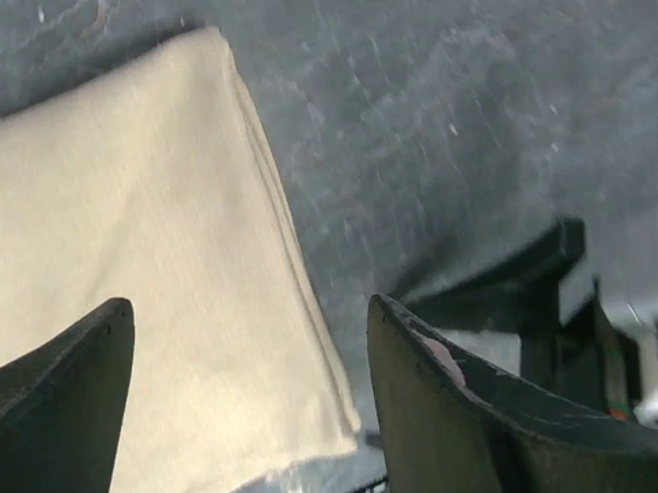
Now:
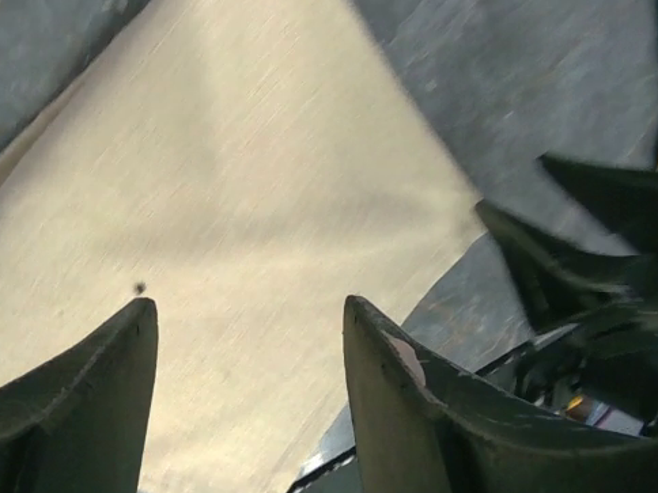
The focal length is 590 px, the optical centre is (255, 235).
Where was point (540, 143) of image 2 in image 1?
[596, 172]
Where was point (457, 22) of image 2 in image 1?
[481, 62]
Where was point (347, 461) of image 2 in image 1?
[379, 488]
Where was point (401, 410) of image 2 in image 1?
on the gripper
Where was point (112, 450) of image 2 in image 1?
on the gripper
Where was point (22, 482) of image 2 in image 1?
on the gripper
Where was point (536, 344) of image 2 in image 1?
hidden
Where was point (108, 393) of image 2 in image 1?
on the gripper
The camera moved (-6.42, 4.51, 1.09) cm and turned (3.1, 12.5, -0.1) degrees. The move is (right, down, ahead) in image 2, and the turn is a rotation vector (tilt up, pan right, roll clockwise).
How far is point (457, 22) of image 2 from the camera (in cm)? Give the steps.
Match in image 1: (481, 62)
Lens distortion: small
Corrected for the turn = (481, 62) rotated by (-3.1, -12.5, 0.1) degrees = (341, 105)
Shift in x = 341 − 457 = -116 px
Pixels from centre = 341 − 255 = 86 px
Depth = (focal length × move right − pixels from centre × move ahead) / shift = (590 × (-6.42) − 86 × 1.09) / (-116) = (-3787.8 − 93.74) / (-116) = -3881.54 / (-116) = 33.5 cm
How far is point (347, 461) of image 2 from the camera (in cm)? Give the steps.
Match in image 1: (379, 488)
Lens distortion: small
Corrected for the turn = (379, 488) rotated by (-3.1, -12.5, 0.1) degrees = (249, 521)
Shift in x = 249 − 347 = -98 px
Pixels from centre = 249 − 255 = -6 px
Depth = (focal length × move right − pixels from centre × move ahead) / shift = (590 × (-6.42) − (-6) × 1.09) / (-98) = (-3787.8 − (-6.54)) / (-98) = -3781.26 / (-98) = 38.6 cm
